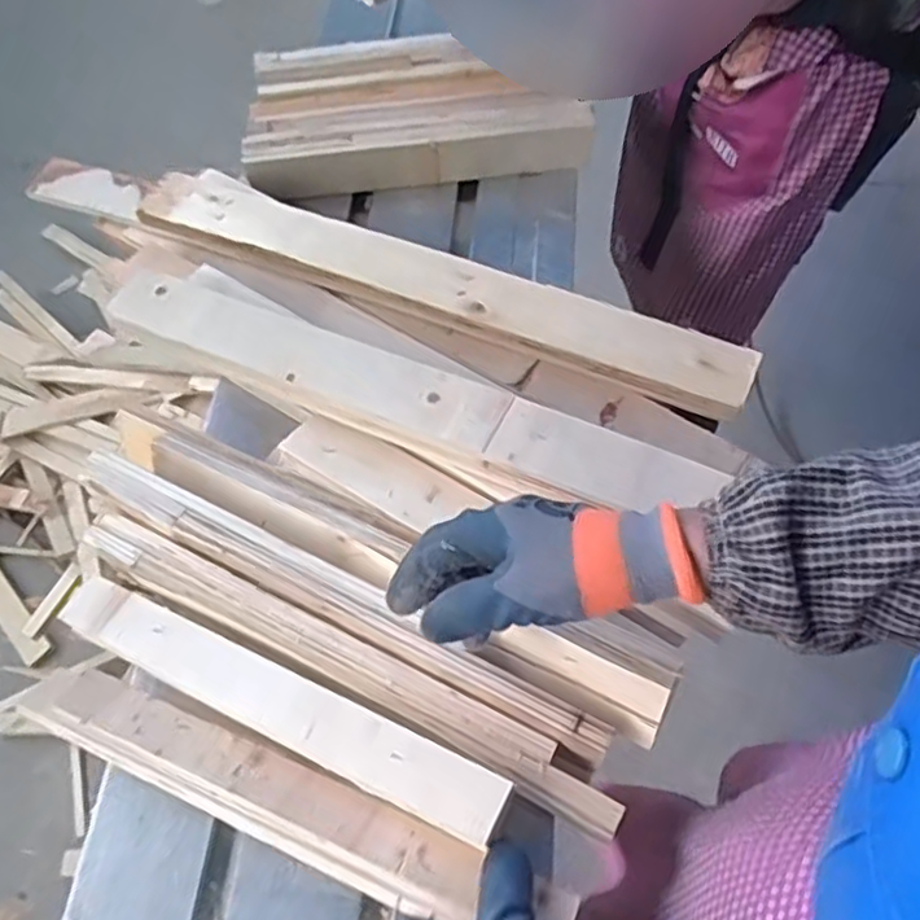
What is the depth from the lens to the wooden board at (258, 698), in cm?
52.5
